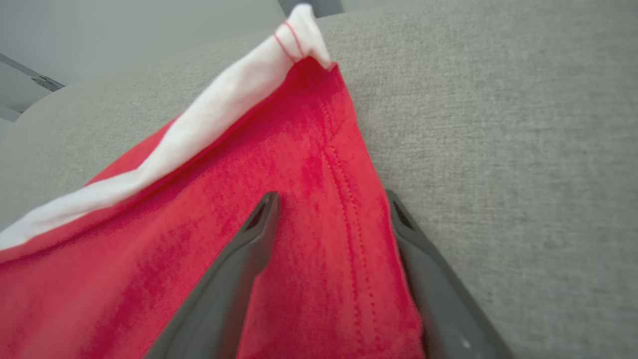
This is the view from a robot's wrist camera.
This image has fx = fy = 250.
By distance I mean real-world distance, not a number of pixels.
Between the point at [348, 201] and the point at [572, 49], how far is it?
0.111 m

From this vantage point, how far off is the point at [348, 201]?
0.096 m

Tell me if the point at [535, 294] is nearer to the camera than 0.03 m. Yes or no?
no

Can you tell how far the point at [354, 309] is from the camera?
0.080 m

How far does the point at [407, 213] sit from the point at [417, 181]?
0.015 m

